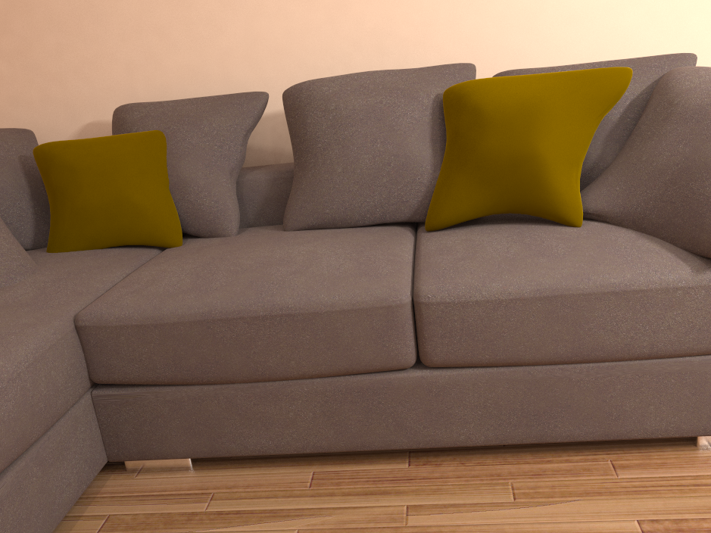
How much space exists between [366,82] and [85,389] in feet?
4.86

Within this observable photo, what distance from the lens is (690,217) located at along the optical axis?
6.01 feet

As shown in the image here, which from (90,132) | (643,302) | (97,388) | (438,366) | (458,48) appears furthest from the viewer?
(90,132)

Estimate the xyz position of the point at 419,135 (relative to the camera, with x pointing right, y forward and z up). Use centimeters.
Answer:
(23, 245, 48)

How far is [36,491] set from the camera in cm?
174

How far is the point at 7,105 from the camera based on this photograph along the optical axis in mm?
3276

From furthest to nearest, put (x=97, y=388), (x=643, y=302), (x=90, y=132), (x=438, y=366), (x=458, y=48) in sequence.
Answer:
(x=90, y=132) > (x=458, y=48) > (x=97, y=388) > (x=438, y=366) > (x=643, y=302)

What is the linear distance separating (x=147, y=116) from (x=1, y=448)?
1.64 metres

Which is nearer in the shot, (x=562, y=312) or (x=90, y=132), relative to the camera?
(x=562, y=312)

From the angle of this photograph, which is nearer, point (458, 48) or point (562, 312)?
point (562, 312)

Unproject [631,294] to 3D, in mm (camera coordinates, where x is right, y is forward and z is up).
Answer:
(721, 1755, -72)

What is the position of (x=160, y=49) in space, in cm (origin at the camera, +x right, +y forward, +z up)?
(-91, 312, 101)

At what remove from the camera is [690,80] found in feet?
6.81

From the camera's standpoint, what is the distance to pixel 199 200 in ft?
8.75

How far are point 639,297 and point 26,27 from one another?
294 centimetres

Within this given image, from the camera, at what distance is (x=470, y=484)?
187 cm

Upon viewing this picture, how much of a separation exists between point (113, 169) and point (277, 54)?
95 centimetres

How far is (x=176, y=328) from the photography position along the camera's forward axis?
192cm

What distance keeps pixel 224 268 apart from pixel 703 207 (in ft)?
4.58

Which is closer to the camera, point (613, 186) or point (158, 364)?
point (158, 364)

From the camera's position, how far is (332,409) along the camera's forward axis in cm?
196

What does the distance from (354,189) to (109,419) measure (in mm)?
1145

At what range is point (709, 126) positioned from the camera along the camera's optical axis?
1.89 m
